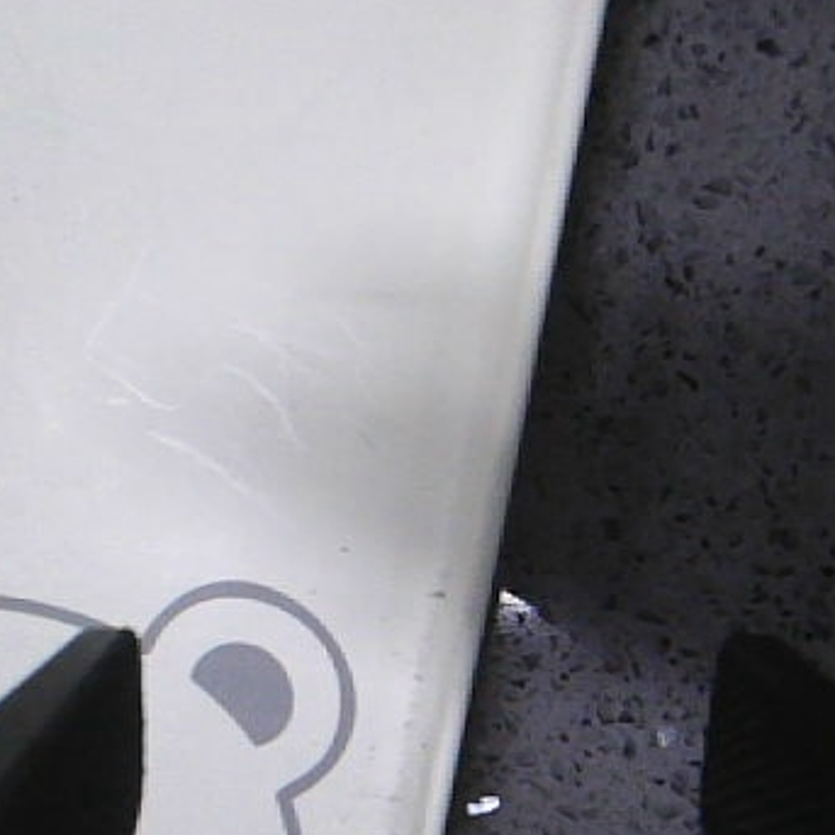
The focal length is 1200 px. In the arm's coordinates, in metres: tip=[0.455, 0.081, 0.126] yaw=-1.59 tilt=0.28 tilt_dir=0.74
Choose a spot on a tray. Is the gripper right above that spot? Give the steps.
Tray: at (217, 239)
Spot straight below the gripper: (506, 559)
Error right in the picture: about -0.044 m
Error up in the picture: about 0.044 m
Picture right, in the arm's axes = (cos(yaw), sin(yaw)) = (cos(-1.59), sin(-1.59)) = (-0.019, -1.000)
Picture up, in the arm's axes = (-sin(yaw), cos(yaw)) = (1.000, -0.019)
Move = error right * picture right + error up * picture up = -0.044 * (-0.019, -1.000) + 0.044 * (1.000, -0.019) = (0.045, 0.043) m
Goal = tip + move = (0.455, 0.081) + (0.045, 0.043) = (0.500, 0.124) m
Distance to move = sqrt(0.045^2 + 0.043^2) = 0.062 m
Lined up (within 0.02 m)? 0.062 >= 0.02, so no
